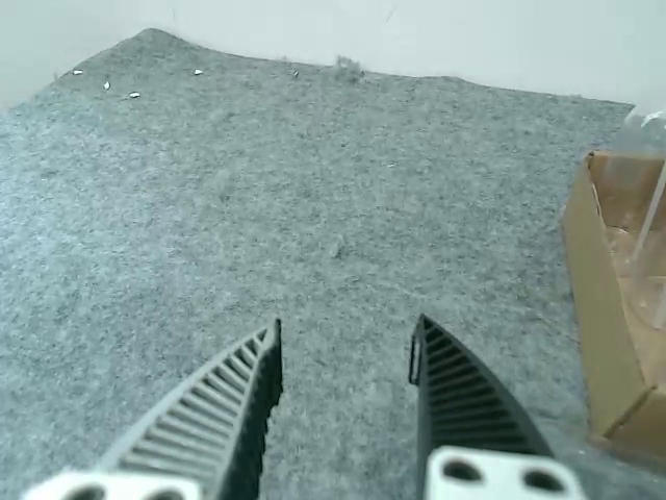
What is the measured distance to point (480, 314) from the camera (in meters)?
0.29

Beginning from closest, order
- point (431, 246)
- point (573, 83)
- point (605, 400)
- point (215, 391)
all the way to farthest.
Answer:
1. point (215, 391)
2. point (605, 400)
3. point (431, 246)
4. point (573, 83)

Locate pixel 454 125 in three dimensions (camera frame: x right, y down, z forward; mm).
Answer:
(112, -119, 431)

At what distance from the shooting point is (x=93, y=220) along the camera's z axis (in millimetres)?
358

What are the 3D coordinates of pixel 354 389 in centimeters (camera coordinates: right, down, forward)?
(1.2, 7.3, 25.6)

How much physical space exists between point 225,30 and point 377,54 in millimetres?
193

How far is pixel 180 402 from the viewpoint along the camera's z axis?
9.4 centimetres

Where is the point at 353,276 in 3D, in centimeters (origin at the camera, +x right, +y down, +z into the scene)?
(1.4, 1.4, 31.1)

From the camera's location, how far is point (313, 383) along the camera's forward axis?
0.26 meters

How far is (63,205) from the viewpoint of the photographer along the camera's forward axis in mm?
371

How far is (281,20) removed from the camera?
0.55 meters

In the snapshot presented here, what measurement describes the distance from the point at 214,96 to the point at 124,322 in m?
0.27

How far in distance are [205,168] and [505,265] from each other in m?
0.25

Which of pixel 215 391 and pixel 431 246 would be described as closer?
pixel 215 391

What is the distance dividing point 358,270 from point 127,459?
0.24 meters

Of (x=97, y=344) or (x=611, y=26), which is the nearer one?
(x=97, y=344)

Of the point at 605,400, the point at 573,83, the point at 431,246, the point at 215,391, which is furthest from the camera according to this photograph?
the point at 573,83

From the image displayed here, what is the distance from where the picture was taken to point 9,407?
0.843 ft

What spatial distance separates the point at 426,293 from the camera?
0.30 metres

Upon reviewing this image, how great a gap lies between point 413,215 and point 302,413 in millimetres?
169

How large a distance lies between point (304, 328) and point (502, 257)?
0.466 feet

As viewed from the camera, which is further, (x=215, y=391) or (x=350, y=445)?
(x=350, y=445)

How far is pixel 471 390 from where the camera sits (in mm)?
109
